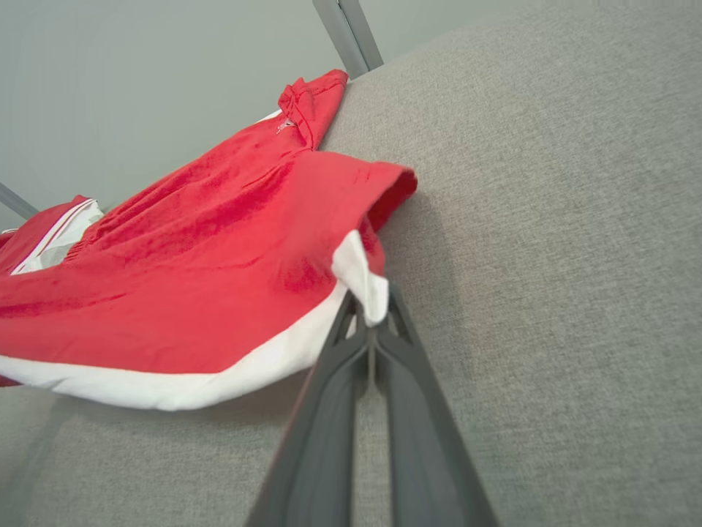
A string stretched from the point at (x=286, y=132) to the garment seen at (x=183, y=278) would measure fifteen centimetres.
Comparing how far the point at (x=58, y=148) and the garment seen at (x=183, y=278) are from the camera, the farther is the point at (x=58, y=148).
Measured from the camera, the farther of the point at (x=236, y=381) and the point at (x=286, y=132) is the point at (x=286, y=132).
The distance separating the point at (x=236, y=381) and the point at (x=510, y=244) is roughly twelve centimetres.
